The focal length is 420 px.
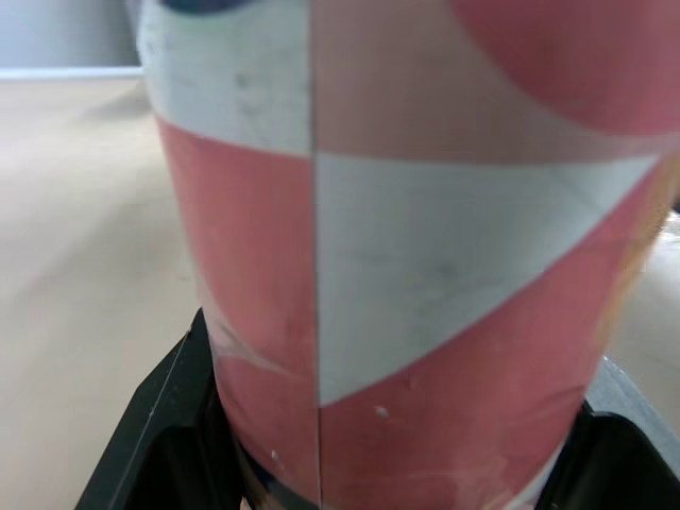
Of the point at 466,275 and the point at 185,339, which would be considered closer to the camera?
the point at 466,275

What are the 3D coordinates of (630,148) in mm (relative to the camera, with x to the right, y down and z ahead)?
(32, -12, 47)

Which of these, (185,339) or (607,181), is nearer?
(607,181)

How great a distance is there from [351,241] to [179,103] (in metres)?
0.028

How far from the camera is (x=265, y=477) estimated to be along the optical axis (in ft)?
0.208

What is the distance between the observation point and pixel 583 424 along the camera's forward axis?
0.062 metres

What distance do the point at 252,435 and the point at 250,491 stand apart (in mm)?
15

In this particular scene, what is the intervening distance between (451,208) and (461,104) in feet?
0.036

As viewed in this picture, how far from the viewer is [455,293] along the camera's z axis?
0.164ft

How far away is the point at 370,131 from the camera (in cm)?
4.3

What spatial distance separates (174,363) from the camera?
68 millimetres

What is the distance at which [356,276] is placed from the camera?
50 millimetres

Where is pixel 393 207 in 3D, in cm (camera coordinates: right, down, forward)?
(0.6, -0.5, 4.6)

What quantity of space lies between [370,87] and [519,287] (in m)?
0.029

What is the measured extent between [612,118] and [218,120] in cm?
4.4

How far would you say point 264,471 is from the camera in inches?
2.48

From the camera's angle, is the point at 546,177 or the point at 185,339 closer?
the point at 546,177

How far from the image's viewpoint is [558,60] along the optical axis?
0.132ft

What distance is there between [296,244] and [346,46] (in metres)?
0.022

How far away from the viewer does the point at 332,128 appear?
4.4cm

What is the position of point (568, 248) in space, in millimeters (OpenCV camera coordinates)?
(27, -1, 50)
